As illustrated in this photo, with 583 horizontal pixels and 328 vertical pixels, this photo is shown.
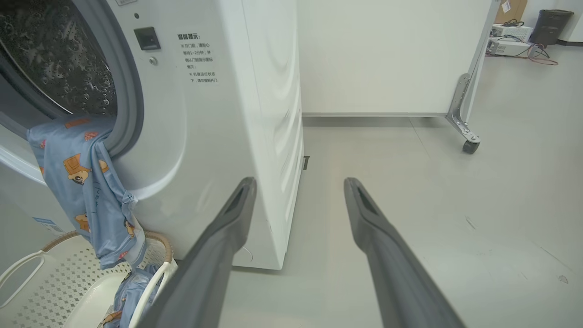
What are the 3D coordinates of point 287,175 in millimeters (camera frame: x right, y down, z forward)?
(-5, -14, 524)

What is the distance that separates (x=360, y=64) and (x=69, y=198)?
0.903 meters

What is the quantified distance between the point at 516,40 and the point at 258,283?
11.216ft

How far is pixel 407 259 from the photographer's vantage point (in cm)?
6.9

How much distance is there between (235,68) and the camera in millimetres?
225

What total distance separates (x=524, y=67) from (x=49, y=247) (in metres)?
2.881

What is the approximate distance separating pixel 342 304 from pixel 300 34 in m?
0.847

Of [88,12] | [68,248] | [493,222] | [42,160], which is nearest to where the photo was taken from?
[88,12]

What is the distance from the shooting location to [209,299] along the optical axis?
0.061m

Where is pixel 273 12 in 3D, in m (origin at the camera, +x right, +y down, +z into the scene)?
(-0.026, -0.266, 0.350)

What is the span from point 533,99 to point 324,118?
114.2cm

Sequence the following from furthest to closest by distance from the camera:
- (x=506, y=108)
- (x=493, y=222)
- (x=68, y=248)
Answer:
(x=506, y=108) → (x=493, y=222) → (x=68, y=248)

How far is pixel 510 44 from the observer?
2033 mm

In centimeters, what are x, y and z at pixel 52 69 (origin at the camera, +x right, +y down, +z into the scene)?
(-50.0, -23.6, 44.7)

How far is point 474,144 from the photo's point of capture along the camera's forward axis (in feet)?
2.498

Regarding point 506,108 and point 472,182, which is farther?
point 506,108

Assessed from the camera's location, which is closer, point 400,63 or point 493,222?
point 493,222

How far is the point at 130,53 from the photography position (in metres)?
0.245

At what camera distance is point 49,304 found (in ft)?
1.395

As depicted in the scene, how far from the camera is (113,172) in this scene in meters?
0.339

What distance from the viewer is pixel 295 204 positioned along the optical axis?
685 millimetres

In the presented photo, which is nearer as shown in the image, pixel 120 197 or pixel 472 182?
pixel 120 197

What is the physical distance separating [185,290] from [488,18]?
1062 millimetres
